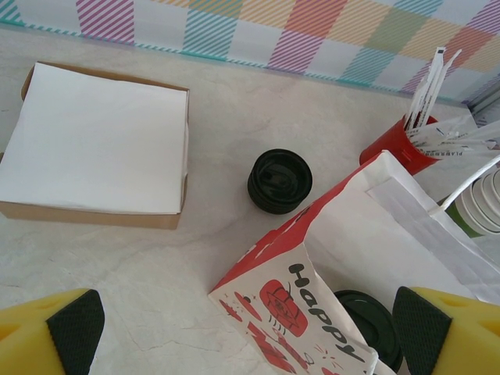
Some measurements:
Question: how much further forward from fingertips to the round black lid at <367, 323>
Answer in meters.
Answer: around 0.143 m

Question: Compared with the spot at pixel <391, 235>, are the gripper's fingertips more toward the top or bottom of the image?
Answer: bottom

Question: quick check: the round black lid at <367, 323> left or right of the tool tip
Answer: right

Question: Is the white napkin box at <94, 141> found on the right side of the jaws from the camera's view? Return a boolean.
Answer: false

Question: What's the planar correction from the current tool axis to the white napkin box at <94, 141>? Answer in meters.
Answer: left: 0.192 m / down: 0.043 m

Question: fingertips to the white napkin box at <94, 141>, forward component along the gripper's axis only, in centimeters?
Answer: around 30.6 cm

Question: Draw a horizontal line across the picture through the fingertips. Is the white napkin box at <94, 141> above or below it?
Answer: above

